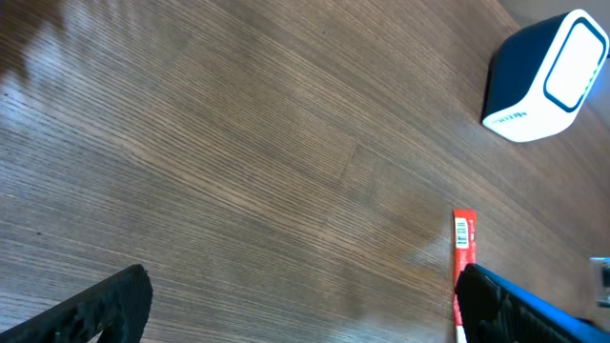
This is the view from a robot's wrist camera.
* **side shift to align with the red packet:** Right: 18 cm
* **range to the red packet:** 35 cm
